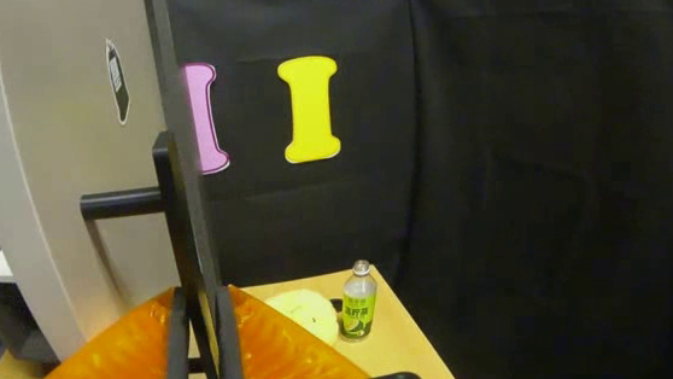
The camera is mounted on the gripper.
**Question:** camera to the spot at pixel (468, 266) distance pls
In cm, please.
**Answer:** 121.0 centimetres or so.

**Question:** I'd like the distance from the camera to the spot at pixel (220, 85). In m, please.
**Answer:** Maybe 0.955 metres.

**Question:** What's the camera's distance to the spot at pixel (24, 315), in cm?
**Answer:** Looks like 47.8 centimetres.

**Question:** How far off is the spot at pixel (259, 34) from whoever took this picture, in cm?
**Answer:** It's about 94.0 centimetres away.

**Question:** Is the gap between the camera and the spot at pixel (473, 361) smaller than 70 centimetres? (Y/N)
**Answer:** N

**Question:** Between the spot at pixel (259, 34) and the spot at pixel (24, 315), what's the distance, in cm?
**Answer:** I'd say 91.6 centimetres.

